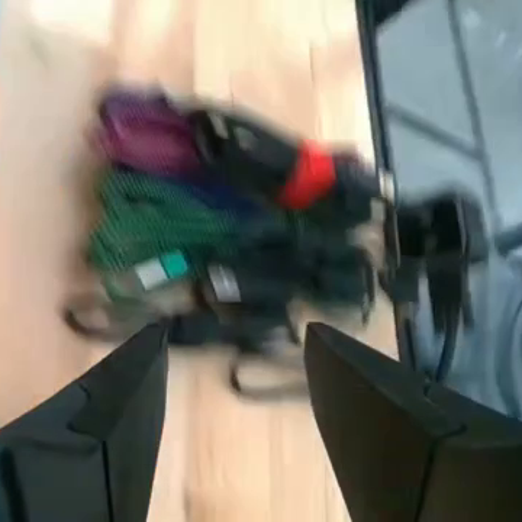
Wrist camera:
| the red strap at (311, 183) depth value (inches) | 9 |
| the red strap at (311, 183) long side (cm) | 3 |
